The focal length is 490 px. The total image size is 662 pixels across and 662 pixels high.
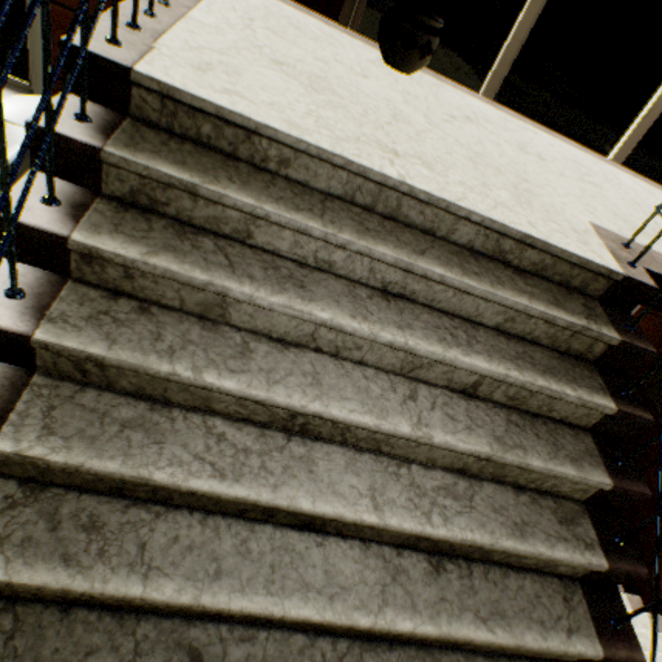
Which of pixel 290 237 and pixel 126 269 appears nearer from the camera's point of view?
pixel 126 269

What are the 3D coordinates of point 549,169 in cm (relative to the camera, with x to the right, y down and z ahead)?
(143, -104, 331)

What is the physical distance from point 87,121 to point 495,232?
166 centimetres

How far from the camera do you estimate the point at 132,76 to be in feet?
6.26

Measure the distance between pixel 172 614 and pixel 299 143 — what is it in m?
1.76

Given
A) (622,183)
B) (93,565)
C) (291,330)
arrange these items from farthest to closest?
(622,183), (291,330), (93,565)

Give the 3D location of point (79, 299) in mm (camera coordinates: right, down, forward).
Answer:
(-833, -95, 1720)

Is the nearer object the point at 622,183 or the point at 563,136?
the point at 622,183

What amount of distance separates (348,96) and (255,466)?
6.48 ft

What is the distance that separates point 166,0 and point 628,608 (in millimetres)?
6618

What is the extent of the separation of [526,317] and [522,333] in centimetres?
9

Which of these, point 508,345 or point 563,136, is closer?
point 508,345

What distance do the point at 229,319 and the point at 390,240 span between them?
2.41ft

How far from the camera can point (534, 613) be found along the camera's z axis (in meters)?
1.80

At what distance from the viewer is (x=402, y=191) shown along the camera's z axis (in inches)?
84.1

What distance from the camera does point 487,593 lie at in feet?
5.91

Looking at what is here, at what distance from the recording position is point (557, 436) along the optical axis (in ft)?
6.94

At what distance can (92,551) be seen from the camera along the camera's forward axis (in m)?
1.45

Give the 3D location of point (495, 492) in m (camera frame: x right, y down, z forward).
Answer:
(0.69, 0.68, 1.97)

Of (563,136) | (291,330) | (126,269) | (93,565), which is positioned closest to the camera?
(93,565)

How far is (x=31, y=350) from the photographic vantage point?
1.60 m

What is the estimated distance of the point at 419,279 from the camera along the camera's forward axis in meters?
2.09

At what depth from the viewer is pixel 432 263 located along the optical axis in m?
2.08
